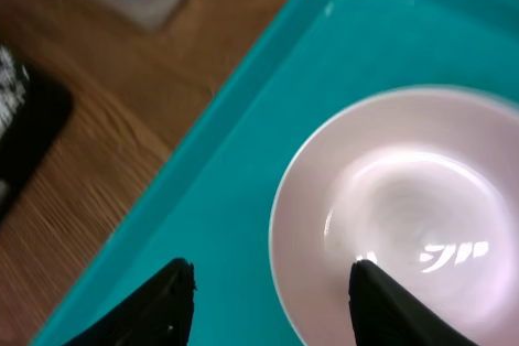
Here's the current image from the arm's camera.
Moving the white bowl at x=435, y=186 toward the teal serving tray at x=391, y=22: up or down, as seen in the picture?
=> up
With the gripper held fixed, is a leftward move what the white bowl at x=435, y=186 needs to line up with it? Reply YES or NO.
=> YES
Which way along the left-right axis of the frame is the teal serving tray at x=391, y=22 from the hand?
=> right
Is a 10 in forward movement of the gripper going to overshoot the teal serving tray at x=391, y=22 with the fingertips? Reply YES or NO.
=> YES
